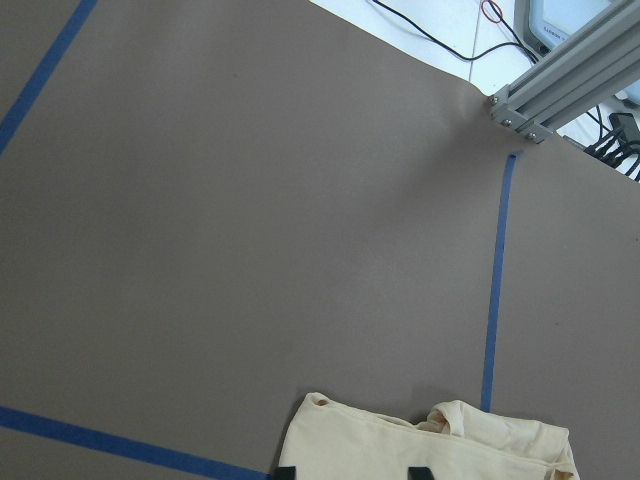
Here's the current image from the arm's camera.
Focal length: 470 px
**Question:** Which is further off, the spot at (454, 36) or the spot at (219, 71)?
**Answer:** the spot at (454, 36)

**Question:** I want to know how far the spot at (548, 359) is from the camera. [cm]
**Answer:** about 41.7 centimeters

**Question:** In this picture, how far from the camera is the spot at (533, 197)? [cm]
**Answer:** about 47.3 centimeters

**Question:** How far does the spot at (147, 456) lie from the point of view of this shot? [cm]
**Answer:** about 27.8 centimeters

